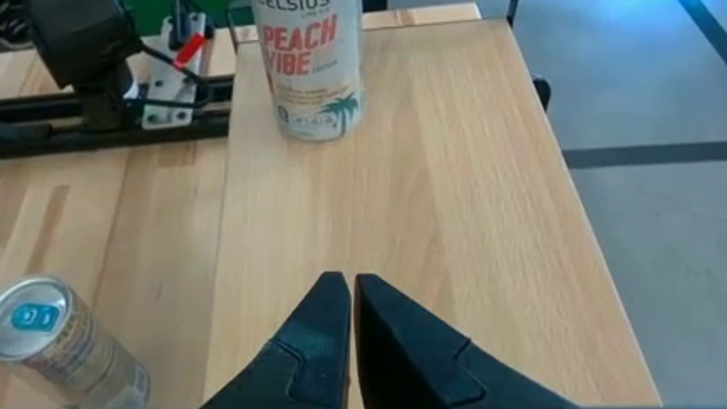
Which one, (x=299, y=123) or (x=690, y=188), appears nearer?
(x=299, y=123)

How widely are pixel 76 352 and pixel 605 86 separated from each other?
5.968 ft

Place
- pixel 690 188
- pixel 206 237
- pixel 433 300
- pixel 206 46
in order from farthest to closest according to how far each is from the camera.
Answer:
pixel 690 188, pixel 206 46, pixel 206 237, pixel 433 300

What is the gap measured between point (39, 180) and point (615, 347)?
52.0 centimetres

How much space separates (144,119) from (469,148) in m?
0.354

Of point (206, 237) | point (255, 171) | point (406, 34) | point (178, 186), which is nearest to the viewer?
point (255, 171)

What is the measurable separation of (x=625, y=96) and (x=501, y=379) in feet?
6.218

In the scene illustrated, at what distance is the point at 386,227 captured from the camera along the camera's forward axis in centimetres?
29.6

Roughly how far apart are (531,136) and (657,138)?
1511mm

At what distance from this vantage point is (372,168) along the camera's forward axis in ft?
1.057

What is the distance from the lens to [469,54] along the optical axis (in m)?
0.382

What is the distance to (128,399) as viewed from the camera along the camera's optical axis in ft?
1.159

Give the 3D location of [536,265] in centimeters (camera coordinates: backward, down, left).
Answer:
(-27.9, 3.0, -8.5)

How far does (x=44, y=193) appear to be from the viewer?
1.667ft

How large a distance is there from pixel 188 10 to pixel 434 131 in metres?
0.433

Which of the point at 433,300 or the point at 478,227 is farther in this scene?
the point at 478,227

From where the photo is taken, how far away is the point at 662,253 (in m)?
1.397

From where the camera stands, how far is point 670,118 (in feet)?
5.553

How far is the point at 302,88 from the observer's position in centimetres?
30.5

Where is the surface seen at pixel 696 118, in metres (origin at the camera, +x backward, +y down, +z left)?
(-1.689, -0.252, -0.966)

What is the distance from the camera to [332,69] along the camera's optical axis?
0.984 feet

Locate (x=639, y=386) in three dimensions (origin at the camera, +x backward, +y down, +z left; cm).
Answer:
(-24.1, 7.7, -11.6)

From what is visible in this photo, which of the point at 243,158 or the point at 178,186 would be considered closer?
the point at 243,158
